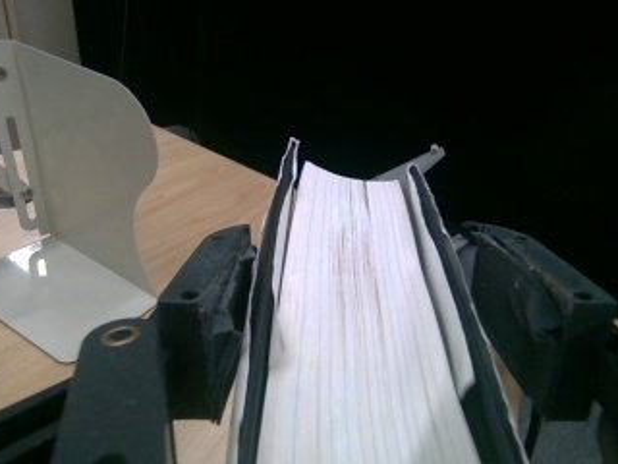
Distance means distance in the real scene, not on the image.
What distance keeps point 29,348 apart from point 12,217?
16.9 cm

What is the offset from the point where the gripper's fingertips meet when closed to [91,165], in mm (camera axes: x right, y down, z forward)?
(-176, -57, 204)

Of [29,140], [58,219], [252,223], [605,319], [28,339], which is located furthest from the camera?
[252,223]

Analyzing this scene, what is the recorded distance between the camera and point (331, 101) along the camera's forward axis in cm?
102.7

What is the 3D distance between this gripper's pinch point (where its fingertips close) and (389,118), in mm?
868

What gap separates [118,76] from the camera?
1397 millimetres

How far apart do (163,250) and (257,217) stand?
124mm

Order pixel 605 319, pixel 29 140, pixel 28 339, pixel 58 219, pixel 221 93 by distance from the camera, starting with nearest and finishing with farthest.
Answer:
pixel 605 319 → pixel 28 339 → pixel 29 140 → pixel 58 219 → pixel 221 93

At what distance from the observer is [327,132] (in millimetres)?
1059

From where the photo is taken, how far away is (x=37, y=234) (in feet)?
1.267

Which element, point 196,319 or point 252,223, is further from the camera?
point 252,223

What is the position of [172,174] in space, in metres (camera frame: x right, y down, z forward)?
(-0.172, -0.072, 0.531)

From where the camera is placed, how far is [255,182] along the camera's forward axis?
560mm

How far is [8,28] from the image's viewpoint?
130.6cm

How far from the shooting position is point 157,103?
1544 millimetres

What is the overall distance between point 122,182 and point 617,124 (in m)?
0.735

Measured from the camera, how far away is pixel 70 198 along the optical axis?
346mm

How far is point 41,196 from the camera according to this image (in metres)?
0.364

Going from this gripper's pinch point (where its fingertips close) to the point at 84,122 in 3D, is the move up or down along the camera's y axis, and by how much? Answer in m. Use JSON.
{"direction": "up", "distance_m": 0.084}

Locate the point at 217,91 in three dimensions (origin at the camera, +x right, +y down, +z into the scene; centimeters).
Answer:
(-29.6, -45.4, 135.6)

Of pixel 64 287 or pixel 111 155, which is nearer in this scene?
pixel 111 155

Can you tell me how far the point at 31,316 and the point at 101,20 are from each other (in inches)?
50.46

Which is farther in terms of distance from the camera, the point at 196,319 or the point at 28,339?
the point at 28,339

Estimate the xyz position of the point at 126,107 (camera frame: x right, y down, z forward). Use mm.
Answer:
(-118, -81, 272)

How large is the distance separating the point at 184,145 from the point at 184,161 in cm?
4.8

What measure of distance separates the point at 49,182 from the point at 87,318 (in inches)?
4.77

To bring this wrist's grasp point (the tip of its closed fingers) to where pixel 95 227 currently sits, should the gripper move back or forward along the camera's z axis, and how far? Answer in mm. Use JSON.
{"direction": "forward", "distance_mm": 235}
